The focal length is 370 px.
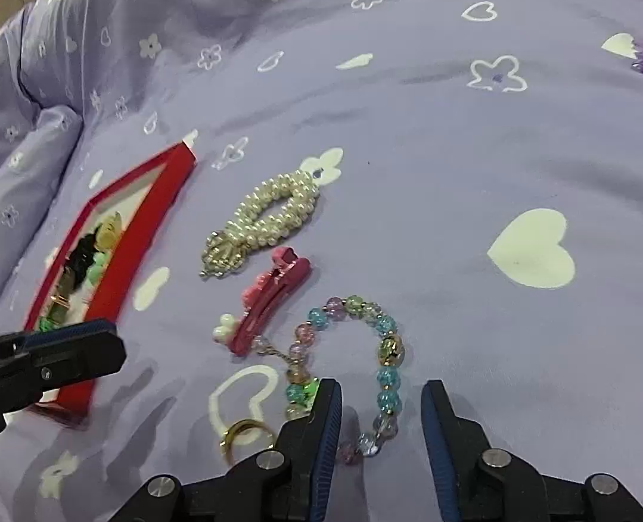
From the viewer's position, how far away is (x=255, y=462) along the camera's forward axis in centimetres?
7.6

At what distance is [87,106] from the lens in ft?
2.157

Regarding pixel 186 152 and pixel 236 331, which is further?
pixel 186 152

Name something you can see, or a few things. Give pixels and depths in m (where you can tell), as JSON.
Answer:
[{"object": "colourful bead bracelet", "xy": [361, 357]}, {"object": "pearl bracelet", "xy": [264, 220]}, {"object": "gold ring", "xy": [243, 433]}, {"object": "pink hair clip", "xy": [272, 304], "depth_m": 0.175}]

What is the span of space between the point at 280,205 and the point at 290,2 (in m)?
0.364

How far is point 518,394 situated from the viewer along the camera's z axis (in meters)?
0.101

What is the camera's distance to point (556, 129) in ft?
0.527

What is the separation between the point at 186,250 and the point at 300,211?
104mm

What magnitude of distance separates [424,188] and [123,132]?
1.962 feet

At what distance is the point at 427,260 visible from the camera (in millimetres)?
154

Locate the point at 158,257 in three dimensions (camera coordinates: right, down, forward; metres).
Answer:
(-0.133, -0.005, 0.278)

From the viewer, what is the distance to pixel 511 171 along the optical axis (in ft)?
0.525

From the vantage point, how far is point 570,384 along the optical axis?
0.094 metres

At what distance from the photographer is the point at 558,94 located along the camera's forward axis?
0.583 ft

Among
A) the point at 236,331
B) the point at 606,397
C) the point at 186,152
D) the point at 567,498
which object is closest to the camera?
the point at 567,498

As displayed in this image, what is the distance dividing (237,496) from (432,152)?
0.190 m

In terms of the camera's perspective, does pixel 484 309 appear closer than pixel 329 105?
Yes

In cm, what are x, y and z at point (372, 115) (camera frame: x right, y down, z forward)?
(3.4, -10.5, 24.6)
